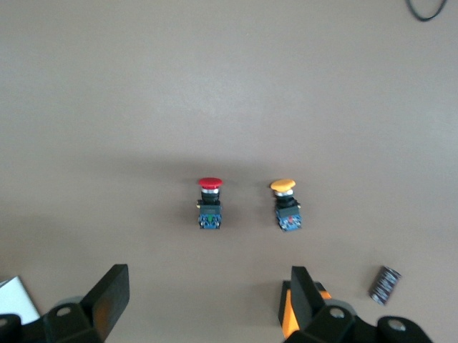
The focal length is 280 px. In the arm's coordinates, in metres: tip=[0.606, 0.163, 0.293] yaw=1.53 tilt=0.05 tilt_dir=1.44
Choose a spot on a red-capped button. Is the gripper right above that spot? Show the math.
Red-capped button: pixel (210, 203)
Going straight down, the gripper lands at: (213, 190)
Gap right in the image ≈ -0.005 m
Gap up in the image ≈ -0.021 m
Image right, in the arm's axes = (cos(yaw), sin(yaw)) = (cos(1.53), sin(1.53)) = (0.041, 0.999)
Image up, in the arm's axes = (-sin(yaw), cos(yaw)) = (-0.999, 0.041)
Move = gap right * image right + gap up * image up = -0.005 * (0.041, 0.999) + (-0.021) * (-0.999, 0.041) = (0.021, -0.006) m
Goal = tip + move = (0.606, 0.163) + (0.021, -0.006) = (0.627, 0.157) m
Length of the move = sqrt(0.021^2 + (-0.006)^2) = 0.022 m
Lined up (within 0.02 m)? 0.022 >= 0.02, so no
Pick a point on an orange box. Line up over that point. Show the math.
Orange box: pixel (286, 319)
Going straight down, the gripper lands at: (213, 190)
Gap right in the image ≈ 0.117 m
Gap up in the image ≈ -0.218 m
Image right, in the arm's axes = (cos(yaw), sin(yaw)) = (cos(1.53), sin(1.53)) = (0.041, 0.999)
Image up, in the arm's axes = (-sin(yaw), cos(yaw)) = (-0.999, 0.041)
Move = gap right * image right + gap up * image up = 0.117 * (0.041, 0.999) + (-0.218) * (-0.999, 0.041) = (0.223, 0.108) m
Goal = tip + move = (0.606, 0.163) + (0.223, 0.108) = (0.829, 0.271) m
Length of the move = sqrt(0.223^2 + 0.108^2) = 0.248 m
Already lined up (within 0.02 m)? 0.248 >= 0.02, so no
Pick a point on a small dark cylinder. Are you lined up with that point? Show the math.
Small dark cylinder: pixel (385, 284)
Going straight down, the gripper lands at: (213, 190)
Gap right in the image ≈ 0.300 m
Gap up in the image ≈ -0.180 m
Image right, in the arm's axes = (cos(yaw), sin(yaw)) = (cos(1.53), sin(1.53)) = (0.041, 0.999)
Image up, in the arm's axes = (-sin(yaw), cos(yaw)) = (-0.999, 0.041)
Move = gap right * image right + gap up * image up = 0.300 * (0.041, 0.999) + (-0.180) * (-0.999, 0.041) = (0.192, 0.292) m
Goal = tip + move = (0.606, 0.163) + (0.192, 0.292) = (0.798, 0.455) m
Length of the move = sqrt(0.192^2 + 0.292^2) = 0.349 m
Lined up (within 0.02 m)? 0.349 >= 0.02, so no
